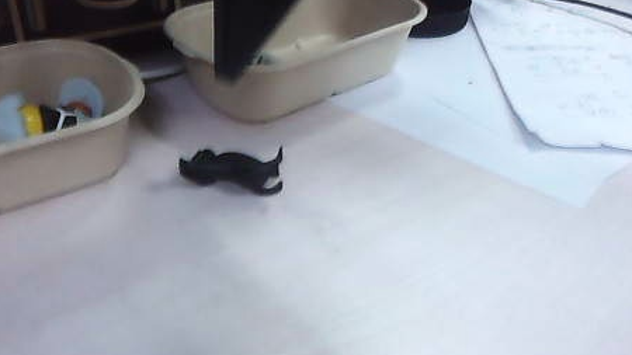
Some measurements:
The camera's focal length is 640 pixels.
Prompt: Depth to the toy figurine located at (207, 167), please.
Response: 352 millimeters

